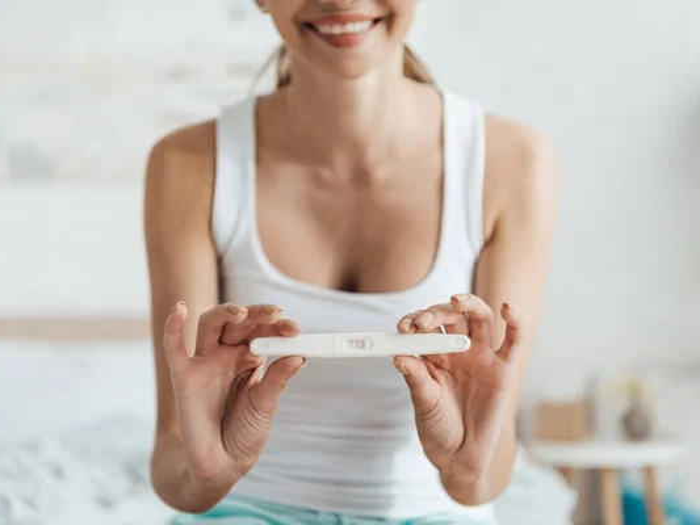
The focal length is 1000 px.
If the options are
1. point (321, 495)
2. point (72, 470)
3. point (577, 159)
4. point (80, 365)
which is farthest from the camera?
point (577, 159)

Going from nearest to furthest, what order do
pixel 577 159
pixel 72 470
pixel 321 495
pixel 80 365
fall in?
1. pixel 321 495
2. pixel 72 470
3. pixel 80 365
4. pixel 577 159

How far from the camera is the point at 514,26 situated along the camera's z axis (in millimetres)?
2807

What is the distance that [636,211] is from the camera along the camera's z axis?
283 cm

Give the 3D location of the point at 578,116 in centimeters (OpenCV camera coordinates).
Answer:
(65, -41, 282)

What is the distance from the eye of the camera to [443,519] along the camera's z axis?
3.38 feet

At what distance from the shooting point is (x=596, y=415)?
2.69m

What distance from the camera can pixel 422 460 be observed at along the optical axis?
1.09 metres

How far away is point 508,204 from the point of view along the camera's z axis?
3.73 feet

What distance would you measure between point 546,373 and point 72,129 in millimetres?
1495

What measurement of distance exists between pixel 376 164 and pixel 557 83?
178 centimetres

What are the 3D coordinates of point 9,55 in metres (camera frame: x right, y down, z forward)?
(-0.93, -0.57, 2.75)

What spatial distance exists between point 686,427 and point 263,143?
1.88 m

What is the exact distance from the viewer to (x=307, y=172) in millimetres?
1182

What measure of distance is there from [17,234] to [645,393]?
173cm

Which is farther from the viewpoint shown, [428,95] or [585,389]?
[585,389]

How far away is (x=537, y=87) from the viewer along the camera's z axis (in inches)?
111

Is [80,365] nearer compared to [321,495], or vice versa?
[321,495]

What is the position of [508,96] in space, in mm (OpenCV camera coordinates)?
(448, -468, 2817)

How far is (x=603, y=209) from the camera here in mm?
2830

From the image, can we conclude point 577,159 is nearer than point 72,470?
No

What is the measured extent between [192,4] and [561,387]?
1483mm

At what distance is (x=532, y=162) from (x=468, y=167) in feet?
0.24
